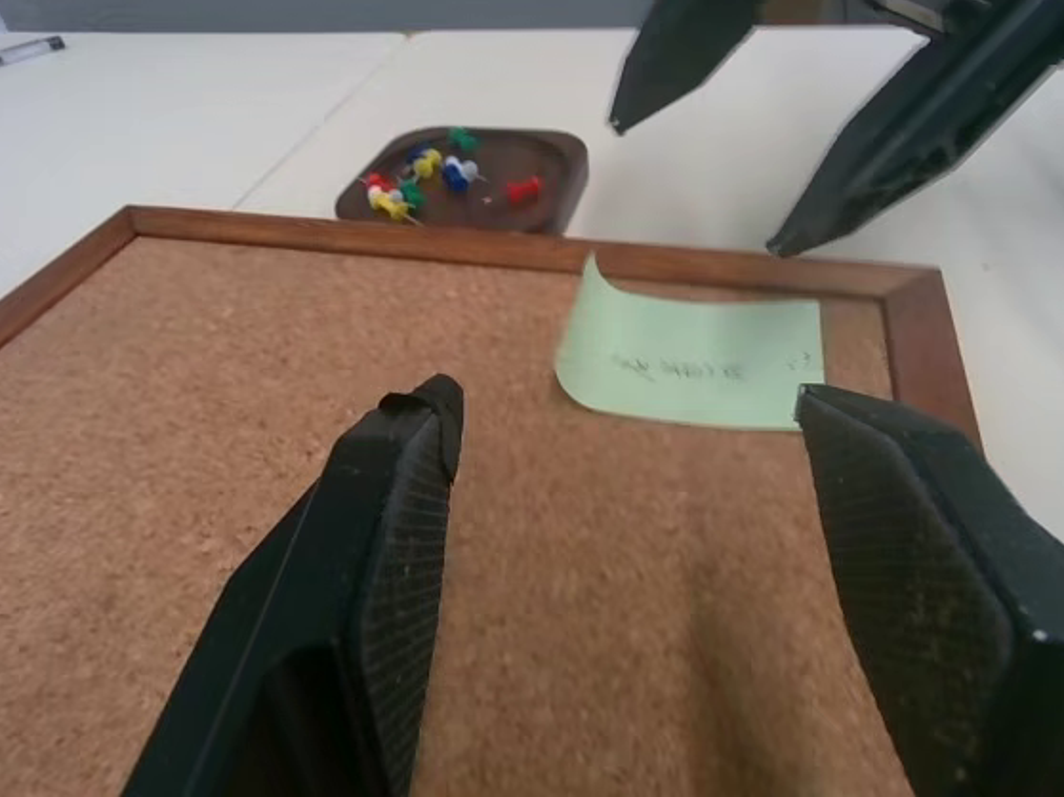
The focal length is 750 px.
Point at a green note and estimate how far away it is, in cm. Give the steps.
Pixel: (723, 367)
Opposite edges: (566, 327), (822, 379)
Size in the image = sqrt((822 - 566)^2 + (379 - 327)^2) = 261 px
Real size: about 7.1 cm
Depth = focal length * real size / size in the image = 750 * 7.1 / 261 = 20.4 cm
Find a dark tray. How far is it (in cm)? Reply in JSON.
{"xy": [506, 157], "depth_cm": 31.5}
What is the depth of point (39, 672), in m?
0.143
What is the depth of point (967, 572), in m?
0.062
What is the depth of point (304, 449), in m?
0.185
